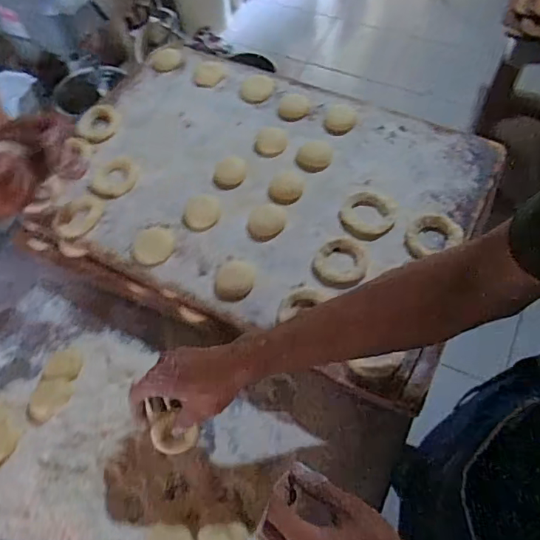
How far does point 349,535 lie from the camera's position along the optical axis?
394 mm

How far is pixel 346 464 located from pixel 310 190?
0.35 m

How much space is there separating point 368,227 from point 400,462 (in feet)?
0.92

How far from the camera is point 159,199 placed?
2.261ft

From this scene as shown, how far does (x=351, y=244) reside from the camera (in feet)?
2.04

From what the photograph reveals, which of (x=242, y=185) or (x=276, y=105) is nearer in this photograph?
(x=242, y=185)

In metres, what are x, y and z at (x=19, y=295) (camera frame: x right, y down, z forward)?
(-0.343, 0.034, 0.673)

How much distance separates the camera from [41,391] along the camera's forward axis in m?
0.58

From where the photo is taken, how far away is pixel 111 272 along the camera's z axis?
639mm

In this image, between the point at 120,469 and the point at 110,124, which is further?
the point at 110,124

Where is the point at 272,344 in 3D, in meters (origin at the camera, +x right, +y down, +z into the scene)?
(0.003, 0.071, 0.474)

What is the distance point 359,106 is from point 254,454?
20.70 inches

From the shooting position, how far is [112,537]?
50.2 centimetres

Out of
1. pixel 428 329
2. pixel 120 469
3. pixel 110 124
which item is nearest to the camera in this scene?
pixel 428 329

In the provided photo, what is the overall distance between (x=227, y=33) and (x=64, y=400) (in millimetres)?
2232

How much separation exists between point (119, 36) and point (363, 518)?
1.93 metres

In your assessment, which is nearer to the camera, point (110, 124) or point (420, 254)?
point (420, 254)

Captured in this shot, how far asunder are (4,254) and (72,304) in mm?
128

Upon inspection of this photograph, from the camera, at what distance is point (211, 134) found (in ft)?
2.42

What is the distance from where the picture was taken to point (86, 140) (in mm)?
728

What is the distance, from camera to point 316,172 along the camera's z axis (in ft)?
2.28

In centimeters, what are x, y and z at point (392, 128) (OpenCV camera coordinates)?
(18.3, -21.1, 74.0)

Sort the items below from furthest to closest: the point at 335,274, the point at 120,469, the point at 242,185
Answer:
the point at 242,185, the point at 335,274, the point at 120,469
